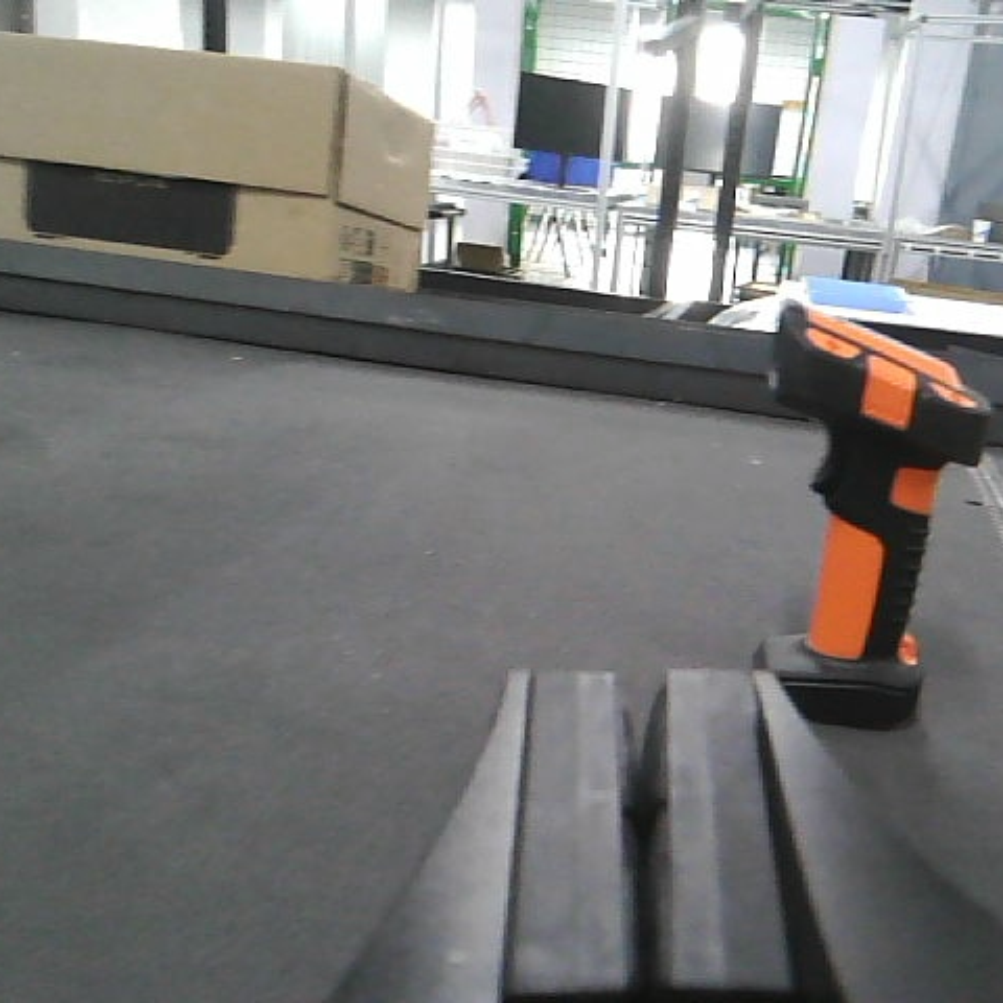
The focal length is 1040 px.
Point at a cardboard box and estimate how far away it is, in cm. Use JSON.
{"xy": [255, 166], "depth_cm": 106.8}
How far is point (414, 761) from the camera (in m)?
0.414
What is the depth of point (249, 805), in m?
0.378
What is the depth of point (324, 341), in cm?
108.4
